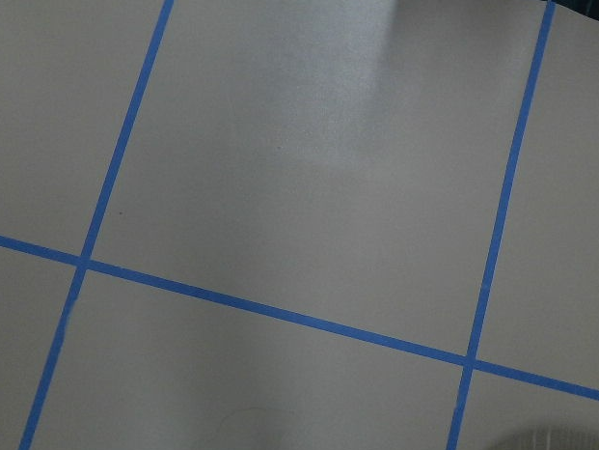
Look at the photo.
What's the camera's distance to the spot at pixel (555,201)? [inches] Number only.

18.4

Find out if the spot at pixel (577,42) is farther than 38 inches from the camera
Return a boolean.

false

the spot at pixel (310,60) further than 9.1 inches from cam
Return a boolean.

true

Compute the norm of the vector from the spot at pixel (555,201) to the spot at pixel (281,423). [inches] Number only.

14.3

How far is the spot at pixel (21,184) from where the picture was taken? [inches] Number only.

17.4

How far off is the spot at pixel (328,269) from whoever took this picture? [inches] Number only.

17.7

